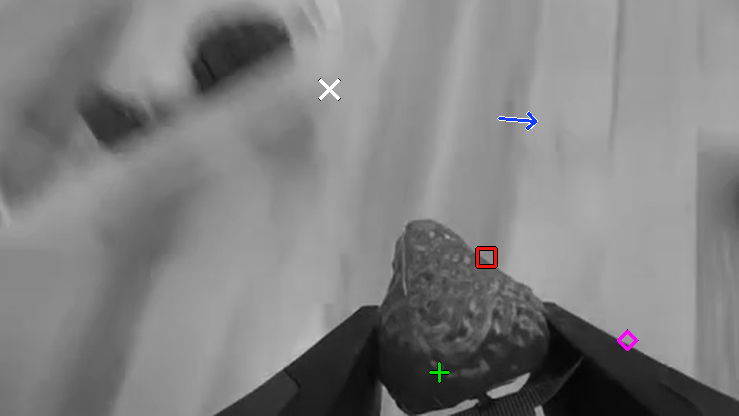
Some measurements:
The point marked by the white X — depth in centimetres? 23.2 cm
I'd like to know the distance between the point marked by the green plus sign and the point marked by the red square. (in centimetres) 16.9 cm
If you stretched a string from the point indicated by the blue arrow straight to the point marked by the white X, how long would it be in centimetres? 11.2 cm
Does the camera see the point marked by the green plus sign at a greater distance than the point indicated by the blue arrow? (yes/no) no
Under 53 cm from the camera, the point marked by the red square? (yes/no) yes
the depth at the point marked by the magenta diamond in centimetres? 22.1 cm
